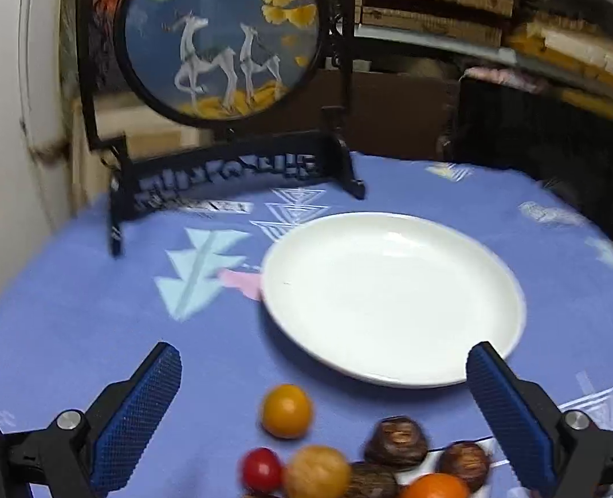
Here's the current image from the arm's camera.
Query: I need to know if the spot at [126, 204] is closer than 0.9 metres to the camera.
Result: yes
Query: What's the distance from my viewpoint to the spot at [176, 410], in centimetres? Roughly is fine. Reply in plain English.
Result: Relative to the camera, the spot at [176, 410] sits at a depth of 23 centimetres.
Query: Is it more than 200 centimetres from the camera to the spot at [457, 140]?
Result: no
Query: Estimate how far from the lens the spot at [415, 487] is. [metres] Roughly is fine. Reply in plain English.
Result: The depth of the spot at [415, 487] is 0.16 metres.
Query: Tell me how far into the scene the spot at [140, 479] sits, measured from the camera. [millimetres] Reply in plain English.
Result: The distance between the lens and the spot at [140, 479] is 178 millimetres.
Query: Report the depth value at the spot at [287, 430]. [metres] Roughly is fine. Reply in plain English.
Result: Relative to the camera, the spot at [287, 430] sits at a depth of 0.20 metres.
